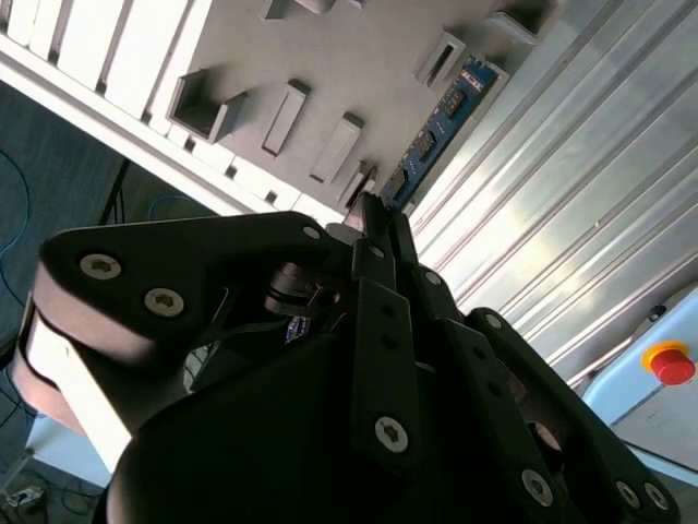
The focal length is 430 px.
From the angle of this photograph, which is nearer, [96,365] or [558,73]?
[96,365]

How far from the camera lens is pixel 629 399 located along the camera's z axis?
0.40 meters

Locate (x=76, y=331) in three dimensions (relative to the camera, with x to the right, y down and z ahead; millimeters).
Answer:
(-45, 12, 72)

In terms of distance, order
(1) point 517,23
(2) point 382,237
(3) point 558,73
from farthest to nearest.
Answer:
1. (3) point 558,73
2. (1) point 517,23
3. (2) point 382,237

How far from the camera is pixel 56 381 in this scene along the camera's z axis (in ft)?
0.26

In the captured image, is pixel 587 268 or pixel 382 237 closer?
pixel 382 237

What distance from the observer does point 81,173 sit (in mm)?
1302

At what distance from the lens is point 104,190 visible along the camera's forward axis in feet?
4.34

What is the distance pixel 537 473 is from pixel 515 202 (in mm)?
313

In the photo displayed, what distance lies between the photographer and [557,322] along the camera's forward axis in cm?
40.9

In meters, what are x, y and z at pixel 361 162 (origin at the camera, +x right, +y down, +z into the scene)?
(0.011, -0.076, 0.342)

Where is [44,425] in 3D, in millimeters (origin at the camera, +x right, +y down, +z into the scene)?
(-1228, 675, 1729)

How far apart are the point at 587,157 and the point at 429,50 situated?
0.15 metres

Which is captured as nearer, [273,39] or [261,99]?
[273,39]

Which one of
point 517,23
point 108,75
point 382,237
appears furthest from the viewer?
point 108,75

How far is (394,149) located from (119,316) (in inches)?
11.55

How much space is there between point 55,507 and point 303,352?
281.2 centimetres

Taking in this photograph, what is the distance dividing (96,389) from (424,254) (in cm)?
33.8

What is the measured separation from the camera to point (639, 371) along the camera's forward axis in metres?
0.38

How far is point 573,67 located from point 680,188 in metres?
0.13

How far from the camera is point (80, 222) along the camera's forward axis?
1.40m

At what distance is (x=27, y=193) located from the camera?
4.480 ft

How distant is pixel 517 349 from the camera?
0.12 m
